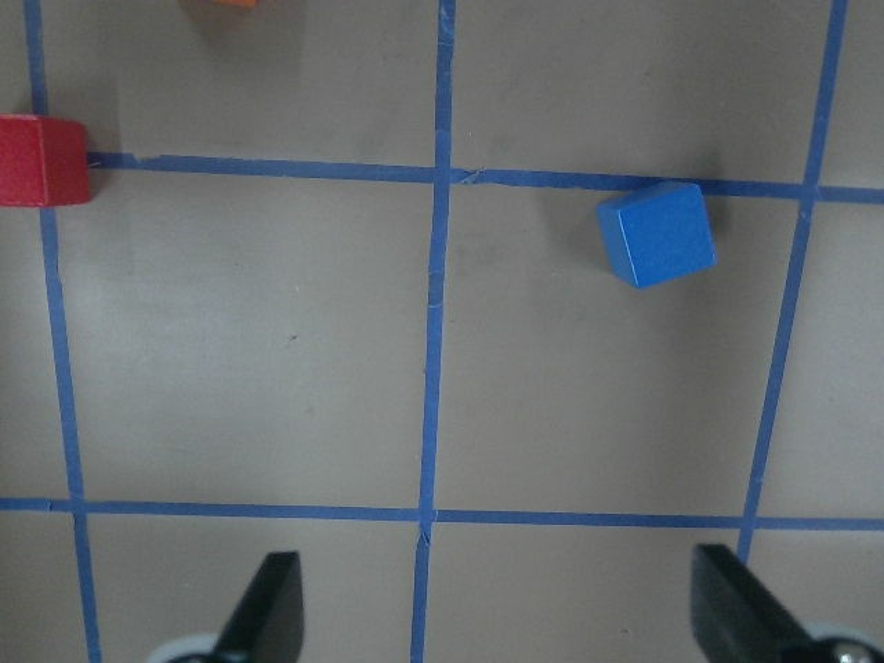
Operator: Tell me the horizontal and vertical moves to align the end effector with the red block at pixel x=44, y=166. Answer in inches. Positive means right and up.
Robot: -9.2, +5.2
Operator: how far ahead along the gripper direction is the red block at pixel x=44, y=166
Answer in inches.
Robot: 8.0
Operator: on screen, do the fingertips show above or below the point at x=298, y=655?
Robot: above
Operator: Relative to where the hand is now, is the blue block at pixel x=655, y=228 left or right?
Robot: right
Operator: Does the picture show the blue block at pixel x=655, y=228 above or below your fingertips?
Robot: above
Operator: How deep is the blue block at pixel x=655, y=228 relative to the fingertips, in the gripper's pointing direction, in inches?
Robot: 8.5
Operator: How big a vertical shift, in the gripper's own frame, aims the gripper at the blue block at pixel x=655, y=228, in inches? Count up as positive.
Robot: +3.9
